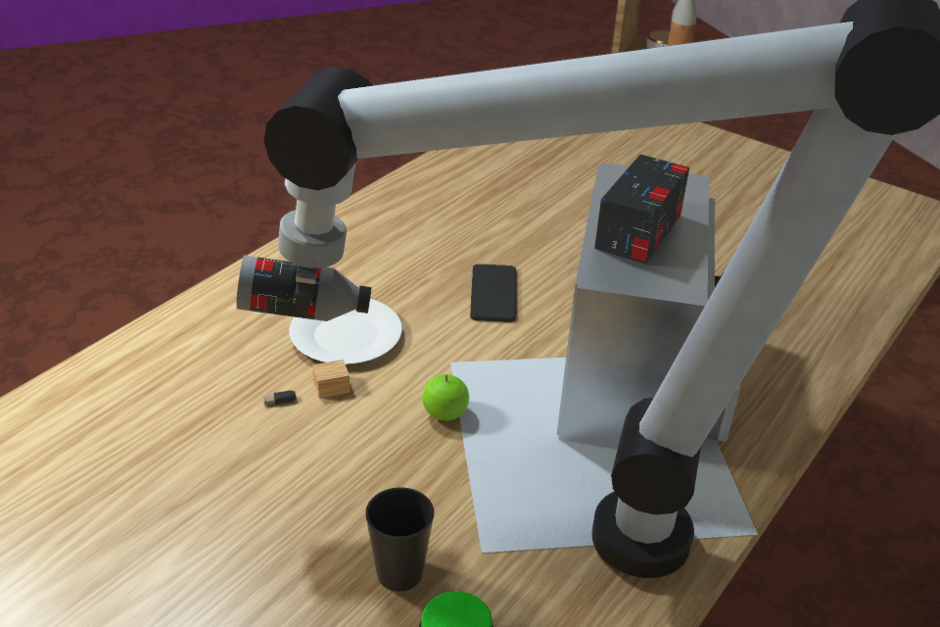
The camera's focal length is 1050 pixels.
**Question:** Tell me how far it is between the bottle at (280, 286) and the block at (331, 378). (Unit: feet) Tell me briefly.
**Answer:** My estimate is 1.0 ft.

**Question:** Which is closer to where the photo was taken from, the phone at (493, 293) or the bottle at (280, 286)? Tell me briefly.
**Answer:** It looks like the bottle is nearer.

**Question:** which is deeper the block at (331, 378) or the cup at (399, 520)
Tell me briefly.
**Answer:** The block, I'd say.

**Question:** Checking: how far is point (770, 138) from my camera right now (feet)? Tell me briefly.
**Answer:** Somewhere near 12.4 ft.

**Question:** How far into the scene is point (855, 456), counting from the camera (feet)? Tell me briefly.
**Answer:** I'd estimate 8.1 ft.

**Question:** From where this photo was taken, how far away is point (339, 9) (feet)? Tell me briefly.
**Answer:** Its depth is about 15.1 ft.

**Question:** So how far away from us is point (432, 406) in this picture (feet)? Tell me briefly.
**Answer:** It's roughly 4.5 ft from the lens.

